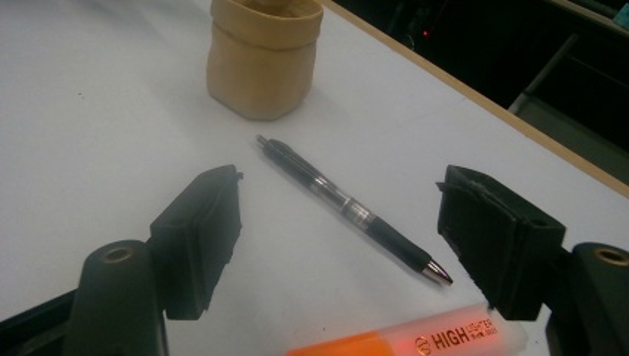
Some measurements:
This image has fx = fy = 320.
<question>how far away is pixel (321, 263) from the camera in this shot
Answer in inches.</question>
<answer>6.7 inches</answer>
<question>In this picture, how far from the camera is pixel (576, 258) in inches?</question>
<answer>2.4 inches</answer>
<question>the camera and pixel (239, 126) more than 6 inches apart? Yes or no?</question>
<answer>yes</answer>
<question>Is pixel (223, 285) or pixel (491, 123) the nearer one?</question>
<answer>pixel (223, 285)</answer>
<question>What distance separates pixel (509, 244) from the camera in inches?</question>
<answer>2.7 inches</answer>
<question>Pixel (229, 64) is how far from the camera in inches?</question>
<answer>8.5 inches</answer>
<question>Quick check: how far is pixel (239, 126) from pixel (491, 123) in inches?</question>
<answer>11.1 inches</answer>
